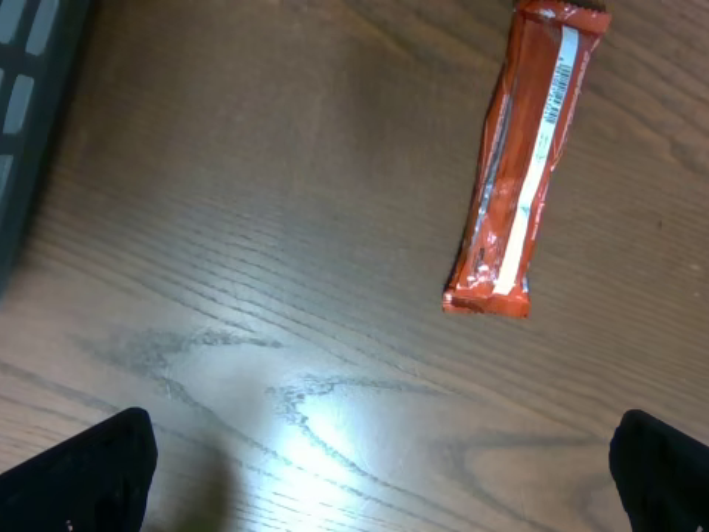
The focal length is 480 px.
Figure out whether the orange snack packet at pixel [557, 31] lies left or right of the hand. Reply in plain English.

From the hand's current position, the orange snack packet at pixel [557, 31] is to the right.

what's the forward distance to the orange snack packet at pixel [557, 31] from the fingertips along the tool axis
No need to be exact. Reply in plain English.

The approach-axis offset between the TCP and the orange snack packet at pixel [557, 31] is 8 in.

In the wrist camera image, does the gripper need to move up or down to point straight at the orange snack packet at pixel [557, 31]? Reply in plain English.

From the wrist cam's viewpoint, getting the tool on the orange snack packet at pixel [557, 31] means going up.

